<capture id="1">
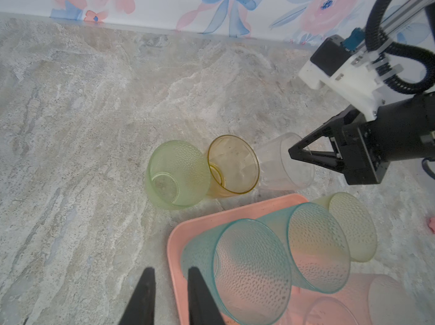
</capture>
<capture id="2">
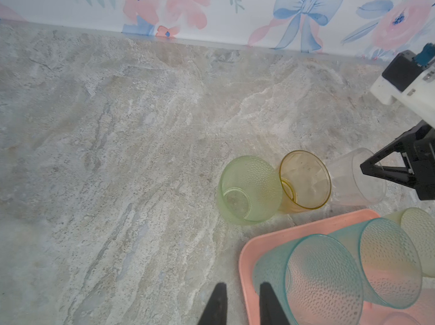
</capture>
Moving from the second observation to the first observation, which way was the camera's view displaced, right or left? Right.
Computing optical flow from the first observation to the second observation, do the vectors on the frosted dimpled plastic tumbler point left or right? Right.
